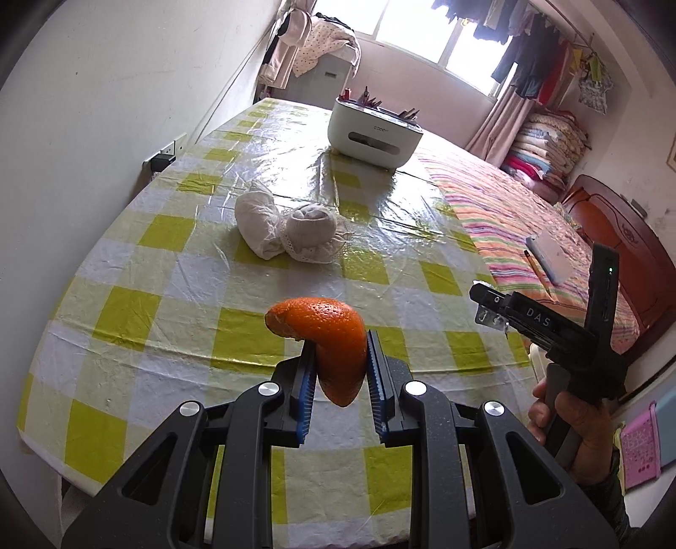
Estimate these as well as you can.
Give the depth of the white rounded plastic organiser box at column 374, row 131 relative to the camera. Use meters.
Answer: 0.468
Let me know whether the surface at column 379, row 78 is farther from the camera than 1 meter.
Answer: Yes.
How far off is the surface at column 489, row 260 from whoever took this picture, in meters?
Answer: 0.450
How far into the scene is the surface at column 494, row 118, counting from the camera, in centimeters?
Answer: 209.0
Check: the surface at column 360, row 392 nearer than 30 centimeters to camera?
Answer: Yes.
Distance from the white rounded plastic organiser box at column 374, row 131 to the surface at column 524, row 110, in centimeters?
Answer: 282.8
